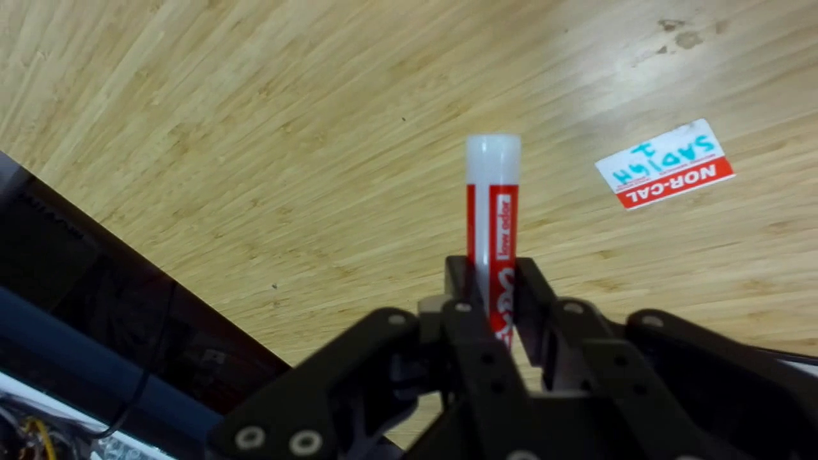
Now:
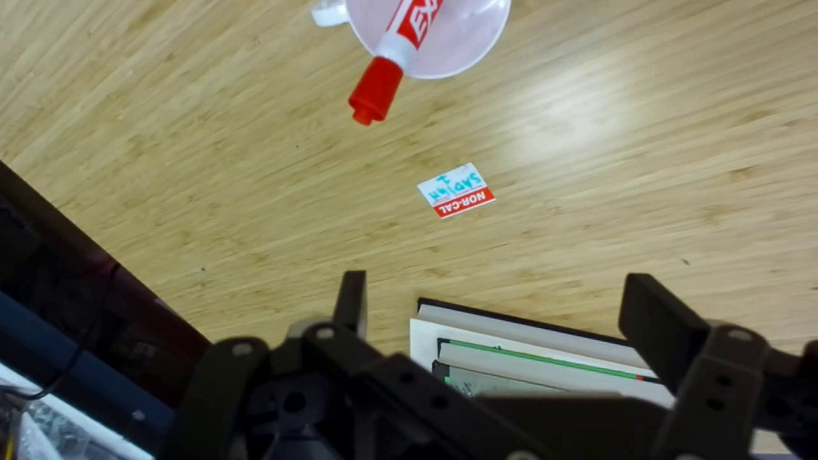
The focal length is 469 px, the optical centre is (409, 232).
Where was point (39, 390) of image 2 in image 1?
[106, 426]
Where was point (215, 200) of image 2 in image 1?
[287, 203]
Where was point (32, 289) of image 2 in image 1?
[98, 300]
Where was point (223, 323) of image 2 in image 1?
[301, 345]
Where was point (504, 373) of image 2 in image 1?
hidden
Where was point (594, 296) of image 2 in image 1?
out of view
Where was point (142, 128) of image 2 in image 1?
[184, 113]
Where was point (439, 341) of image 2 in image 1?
hidden
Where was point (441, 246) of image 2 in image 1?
[616, 250]
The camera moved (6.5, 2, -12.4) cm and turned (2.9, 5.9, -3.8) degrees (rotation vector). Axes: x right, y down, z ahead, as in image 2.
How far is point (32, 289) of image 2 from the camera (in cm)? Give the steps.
In image 1: (98, 300)
Lens distortion: small
Without the rotation = (98, 300) rotated by (-2.9, -5.9, 3.8) degrees = (15, 307)
Parallax in y = 307 - 289 = 18 px
Pixels from centre = 307 - 232 = 75 px
Depth = (focal length × move down - pixels from centre × move ahead) / parallax = (469 × 2 - 75 × (-12.4)) / 18 = (938 - (-930)) / 18 = 1868 / 18 = 103.8 cm
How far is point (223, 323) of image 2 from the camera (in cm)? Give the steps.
In image 1: (301, 345)
Lens distortion: small
Without the rotation = (301, 345) rotated by (-2.9, -5.9, 3.8) degrees = (238, 365)
Parallax in y = 365 - 323 = 42 px
Pixels from centre = 365 - 232 = 133 px
Depth = (focal length × move down - pixels from centre × move ahead) / parallax = (469 × 2 - 133 × (-12.4)) / 42 = (938 - (-1649.2)) / 42 = 2587.2 / 42 = 61.6 cm
